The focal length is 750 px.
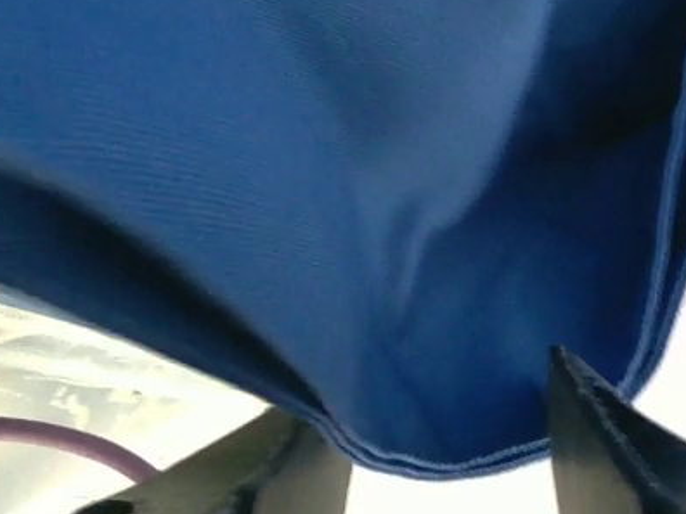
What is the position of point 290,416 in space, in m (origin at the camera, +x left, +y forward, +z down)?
(0.007, 0.107, 0.022)

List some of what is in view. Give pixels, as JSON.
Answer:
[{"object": "cloth hem", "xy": [454, 296]}]

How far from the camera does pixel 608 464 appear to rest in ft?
0.30

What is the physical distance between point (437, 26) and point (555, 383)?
0.249 ft

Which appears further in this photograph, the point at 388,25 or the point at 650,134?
the point at 650,134

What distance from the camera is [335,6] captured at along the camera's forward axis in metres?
0.13

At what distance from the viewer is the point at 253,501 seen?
0.271 ft

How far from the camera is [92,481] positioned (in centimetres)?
35.6

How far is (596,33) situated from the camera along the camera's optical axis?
0.653 feet

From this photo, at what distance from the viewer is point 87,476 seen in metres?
0.35

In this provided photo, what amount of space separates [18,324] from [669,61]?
203 millimetres

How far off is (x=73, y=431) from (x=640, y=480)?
0.873 ft

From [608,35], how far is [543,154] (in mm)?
38

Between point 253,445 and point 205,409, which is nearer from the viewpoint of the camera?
point 253,445

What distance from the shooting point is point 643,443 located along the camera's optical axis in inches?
3.54

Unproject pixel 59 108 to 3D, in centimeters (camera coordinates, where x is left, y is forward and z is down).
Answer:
(3.4, 9.9, -1.8)

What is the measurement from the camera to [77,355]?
257mm
